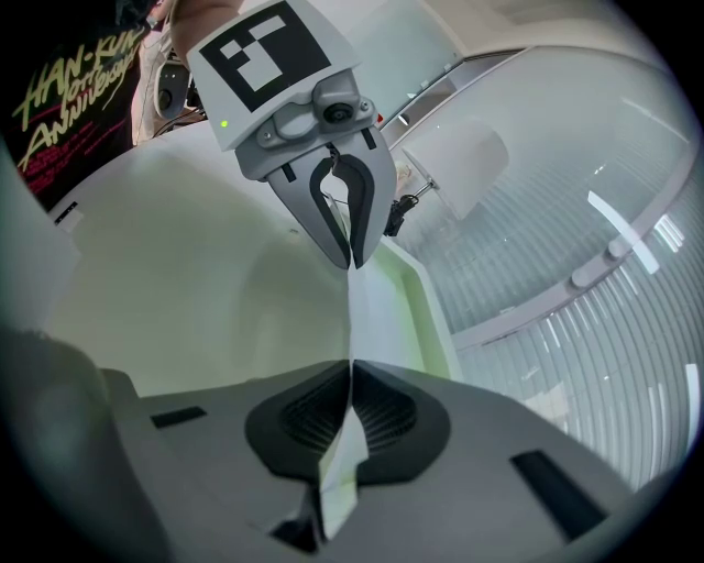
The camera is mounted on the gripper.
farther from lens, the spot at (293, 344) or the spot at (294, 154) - the spot at (293, 344)
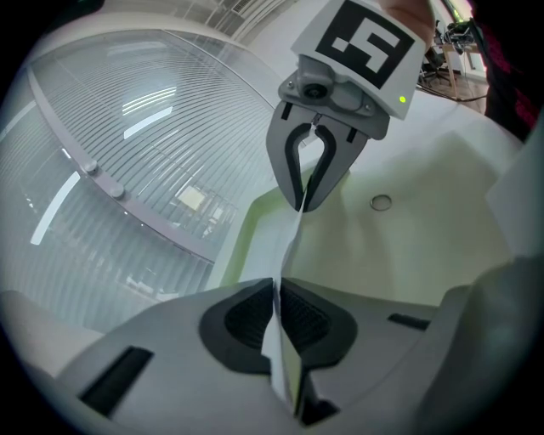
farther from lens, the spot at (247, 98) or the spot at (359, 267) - the spot at (247, 98)
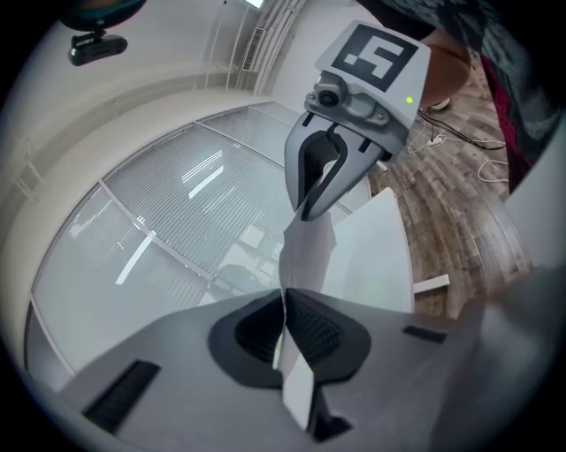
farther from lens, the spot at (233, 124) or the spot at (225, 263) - the spot at (233, 124)
